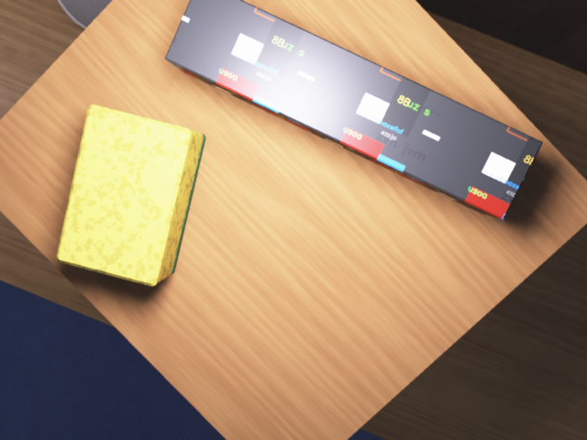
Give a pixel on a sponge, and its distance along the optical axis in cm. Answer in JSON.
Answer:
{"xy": [130, 196], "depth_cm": 28.8}

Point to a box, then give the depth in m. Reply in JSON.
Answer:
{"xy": [354, 103], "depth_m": 0.271}

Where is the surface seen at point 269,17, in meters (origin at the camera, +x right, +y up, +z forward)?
(-0.012, 0.100, 0.271)

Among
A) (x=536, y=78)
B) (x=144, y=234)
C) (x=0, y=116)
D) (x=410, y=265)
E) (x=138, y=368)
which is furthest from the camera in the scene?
(x=138, y=368)

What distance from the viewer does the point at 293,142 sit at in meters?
0.316

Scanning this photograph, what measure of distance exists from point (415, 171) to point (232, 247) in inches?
4.59

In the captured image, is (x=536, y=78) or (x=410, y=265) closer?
(x=410, y=265)

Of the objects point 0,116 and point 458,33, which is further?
point 0,116

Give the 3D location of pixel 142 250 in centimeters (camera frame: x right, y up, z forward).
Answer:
(-7.9, -1.6, 29.0)

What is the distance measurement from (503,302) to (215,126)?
556 millimetres

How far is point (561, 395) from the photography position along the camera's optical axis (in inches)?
29.09

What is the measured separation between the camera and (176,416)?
1.721m

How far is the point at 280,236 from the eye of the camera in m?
0.321

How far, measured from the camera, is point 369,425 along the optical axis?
76.2 cm

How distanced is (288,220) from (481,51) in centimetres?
51.2

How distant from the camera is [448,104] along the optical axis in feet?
0.880

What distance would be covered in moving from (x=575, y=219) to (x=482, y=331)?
467 mm

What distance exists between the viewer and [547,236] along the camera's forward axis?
0.310 metres

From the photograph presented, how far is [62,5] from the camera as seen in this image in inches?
26.77
